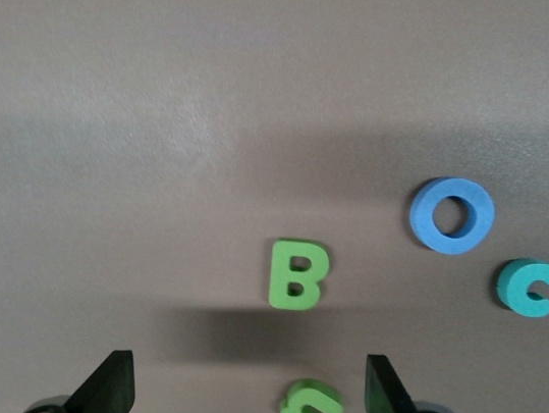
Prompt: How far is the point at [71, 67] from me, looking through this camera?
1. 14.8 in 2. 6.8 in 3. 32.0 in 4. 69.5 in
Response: 2. 6.8 in

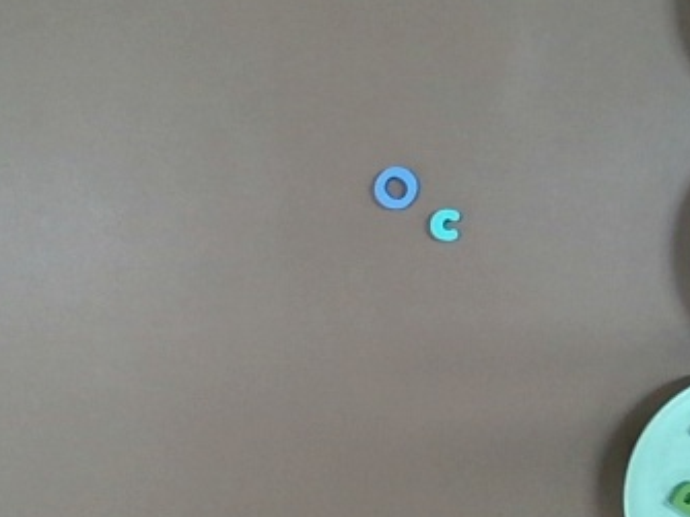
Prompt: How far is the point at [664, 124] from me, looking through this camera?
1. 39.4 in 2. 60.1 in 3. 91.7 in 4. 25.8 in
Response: 4. 25.8 in

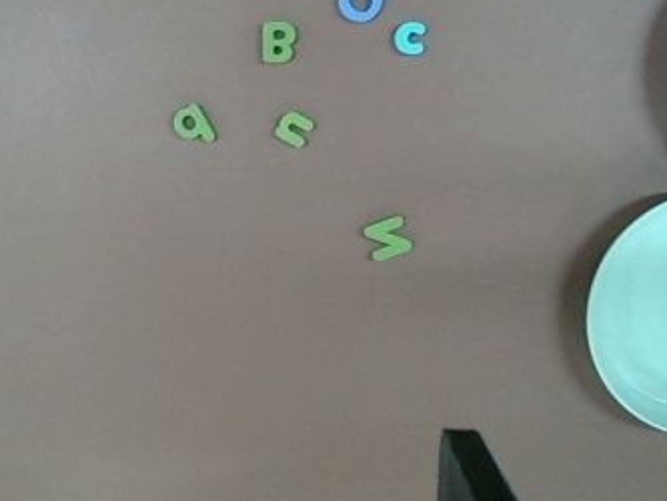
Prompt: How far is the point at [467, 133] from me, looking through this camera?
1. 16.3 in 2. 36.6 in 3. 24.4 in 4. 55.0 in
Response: 3. 24.4 in

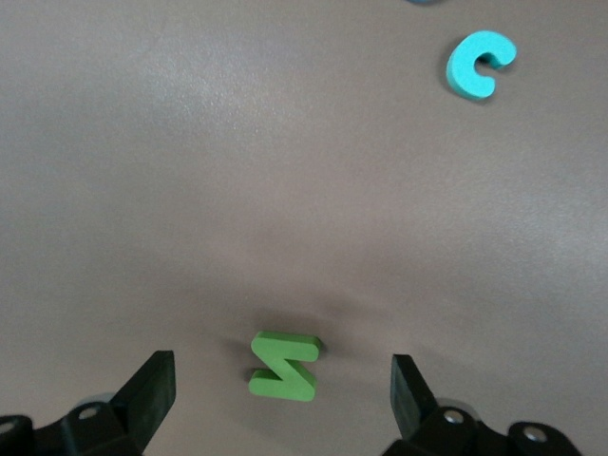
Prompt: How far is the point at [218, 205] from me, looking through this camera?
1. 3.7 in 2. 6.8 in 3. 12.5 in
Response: 2. 6.8 in

